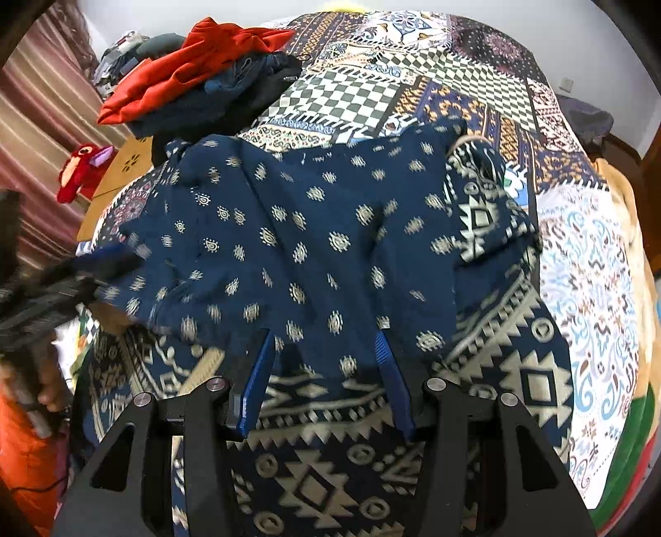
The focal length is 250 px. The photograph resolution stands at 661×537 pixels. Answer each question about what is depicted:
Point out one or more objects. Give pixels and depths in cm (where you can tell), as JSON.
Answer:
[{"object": "patchwork quilt", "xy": [360, 91], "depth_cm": 25.4}, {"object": "red plush toy", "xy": [81, 169]}]

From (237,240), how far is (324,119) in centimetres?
20.1

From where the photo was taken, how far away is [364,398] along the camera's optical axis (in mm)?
110

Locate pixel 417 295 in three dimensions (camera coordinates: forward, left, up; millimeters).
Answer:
(116, -45, -11)

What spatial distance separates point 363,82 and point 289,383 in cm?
33.7

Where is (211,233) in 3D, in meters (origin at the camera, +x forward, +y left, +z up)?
(0.146, 0.069, 0.024)

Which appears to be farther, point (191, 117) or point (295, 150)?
point (191, 117)

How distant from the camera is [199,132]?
0.300 metres

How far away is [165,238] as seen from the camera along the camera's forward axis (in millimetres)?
146

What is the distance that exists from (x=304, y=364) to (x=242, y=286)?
5.5 cm

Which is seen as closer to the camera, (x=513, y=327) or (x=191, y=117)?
(x=513, y=327)

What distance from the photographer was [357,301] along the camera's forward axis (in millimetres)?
126

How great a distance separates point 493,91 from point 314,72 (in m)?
0.300

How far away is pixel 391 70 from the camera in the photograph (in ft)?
0.839

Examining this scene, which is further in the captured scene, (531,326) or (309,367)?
(309,367)

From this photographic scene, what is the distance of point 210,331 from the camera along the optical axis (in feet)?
0.427

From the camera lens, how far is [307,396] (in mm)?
119

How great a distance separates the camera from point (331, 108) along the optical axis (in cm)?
25.8
